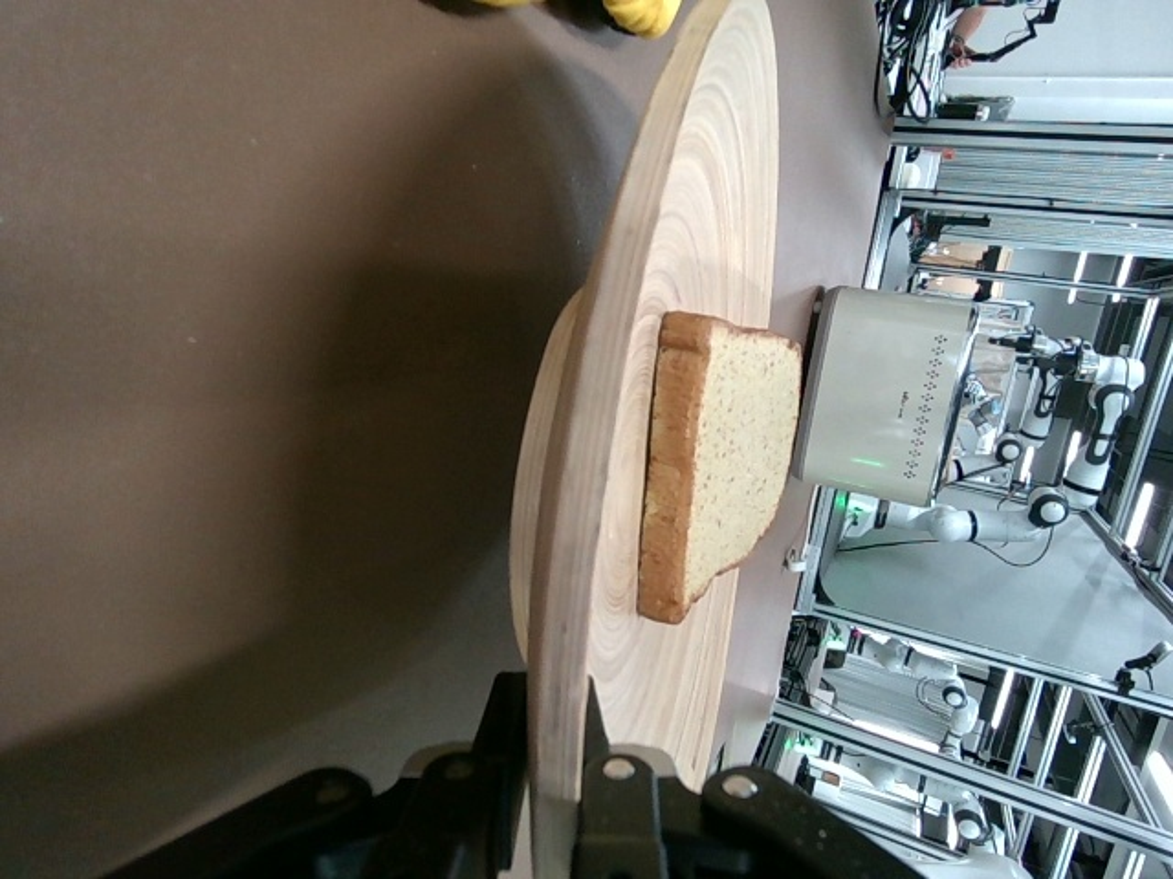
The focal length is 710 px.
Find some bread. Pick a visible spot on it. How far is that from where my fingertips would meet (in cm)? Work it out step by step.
Where the fingertips would meet: pixel (547, 716), depth ≈ 16.4 cm
Bread: pixel (724, 460), depth ≈ 20.4 cm
Forward = object depth − fingertip depth = 20.4 − 16.4 = 4.0 cm
Right of the fingertips ≈ 4.8 cm
Down from the fingertips ≈ -5.9 cm
Straight-line distance = √(forward² + right² + down²) = √(4.0² + 4.8² + (-5.9)²) = 8.6 cm
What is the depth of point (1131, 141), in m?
1.162
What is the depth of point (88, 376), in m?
0.117
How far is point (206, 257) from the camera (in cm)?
13.2
